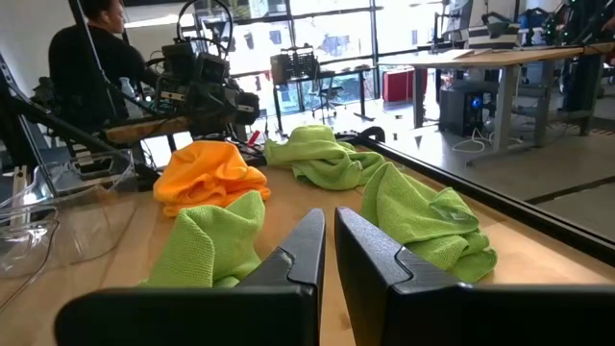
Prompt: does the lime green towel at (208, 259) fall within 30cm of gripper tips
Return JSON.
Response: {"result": true}

